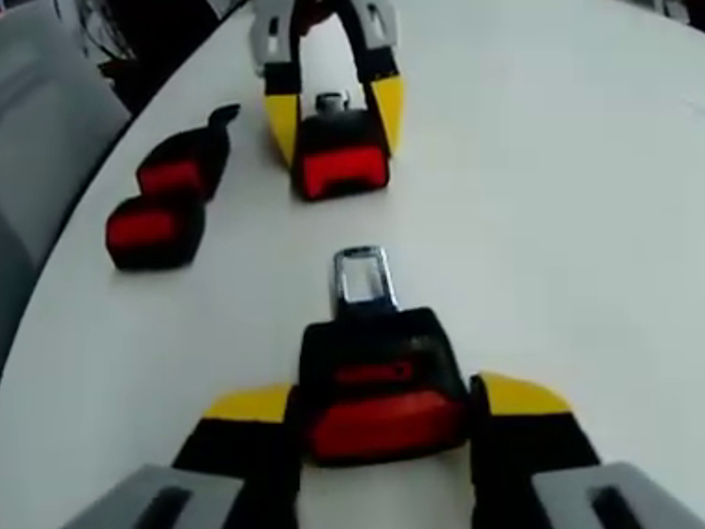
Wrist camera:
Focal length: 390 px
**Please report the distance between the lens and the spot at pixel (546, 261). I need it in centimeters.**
16.5 centimeters

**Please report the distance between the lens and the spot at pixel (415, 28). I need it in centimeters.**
49.9 centimeters

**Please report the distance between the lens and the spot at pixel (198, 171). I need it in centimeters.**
21.3 centimeters

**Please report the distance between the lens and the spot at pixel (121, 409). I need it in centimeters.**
13.5 centimeters

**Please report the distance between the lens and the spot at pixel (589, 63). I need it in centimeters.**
35.2 centimeters

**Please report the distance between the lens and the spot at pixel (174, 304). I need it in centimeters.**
17.4 centimeters

